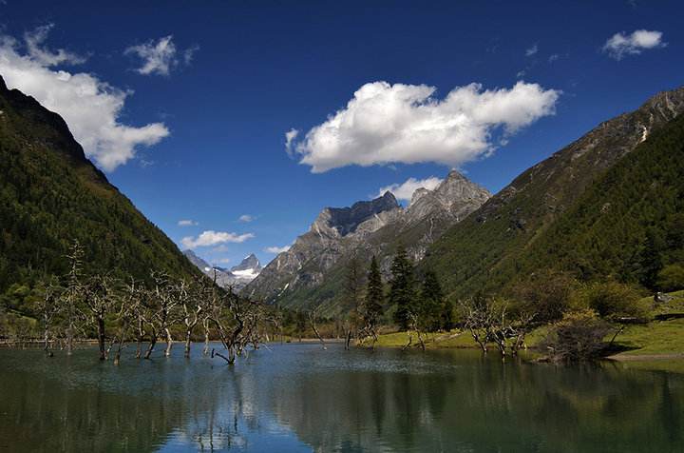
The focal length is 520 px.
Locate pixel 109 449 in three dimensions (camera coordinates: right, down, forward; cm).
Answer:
(-1134, 1088, 2542)

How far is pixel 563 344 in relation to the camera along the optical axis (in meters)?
77.1

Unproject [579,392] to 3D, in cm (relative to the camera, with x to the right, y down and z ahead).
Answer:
(2098, 1461, 4591)

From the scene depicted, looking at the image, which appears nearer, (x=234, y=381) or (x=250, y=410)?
(x=250, y=410)

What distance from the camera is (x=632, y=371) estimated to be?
198ft

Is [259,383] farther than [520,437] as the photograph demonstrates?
Yes

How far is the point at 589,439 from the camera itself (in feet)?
94.1

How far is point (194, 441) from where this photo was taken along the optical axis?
1107 inches

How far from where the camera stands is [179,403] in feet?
133

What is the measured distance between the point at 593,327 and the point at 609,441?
5388 centimetres

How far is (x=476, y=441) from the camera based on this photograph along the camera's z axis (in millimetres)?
28344

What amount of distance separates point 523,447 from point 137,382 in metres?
40.5

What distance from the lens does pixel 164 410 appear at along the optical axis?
36.9 metres

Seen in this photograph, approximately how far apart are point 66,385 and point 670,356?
7384 centimetres

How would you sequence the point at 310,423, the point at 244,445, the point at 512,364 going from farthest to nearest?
the point at 512,364, the point at 310,423, the point at 244,445

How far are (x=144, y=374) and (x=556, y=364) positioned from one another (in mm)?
55392

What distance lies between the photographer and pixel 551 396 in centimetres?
4434

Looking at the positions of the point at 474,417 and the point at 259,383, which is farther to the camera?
the point at 259,383

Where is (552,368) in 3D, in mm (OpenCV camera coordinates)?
(27883, 18819, 69000)

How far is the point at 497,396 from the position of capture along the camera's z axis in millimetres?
44562

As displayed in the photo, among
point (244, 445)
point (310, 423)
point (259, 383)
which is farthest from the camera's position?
point (259, 383)

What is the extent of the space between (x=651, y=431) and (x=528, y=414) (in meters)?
7.95

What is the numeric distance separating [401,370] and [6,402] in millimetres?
44517
